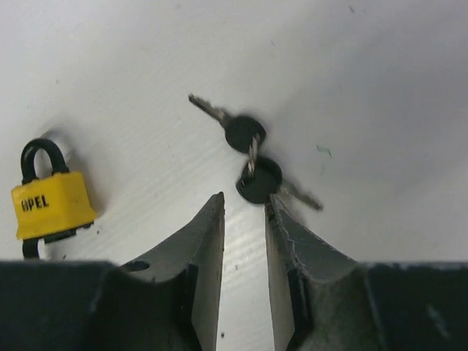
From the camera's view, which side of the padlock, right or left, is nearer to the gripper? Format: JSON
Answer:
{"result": "right"}
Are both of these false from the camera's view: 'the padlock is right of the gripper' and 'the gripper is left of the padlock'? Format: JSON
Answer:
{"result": "yes"}
